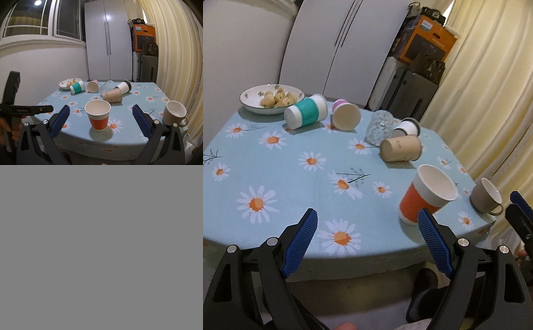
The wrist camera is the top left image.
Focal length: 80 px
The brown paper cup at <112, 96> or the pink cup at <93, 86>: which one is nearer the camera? the brown paper cup
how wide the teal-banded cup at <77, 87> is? 6.3 cm
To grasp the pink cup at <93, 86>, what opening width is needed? 7.7 cm
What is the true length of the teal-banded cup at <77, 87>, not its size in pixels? 9.5 cm
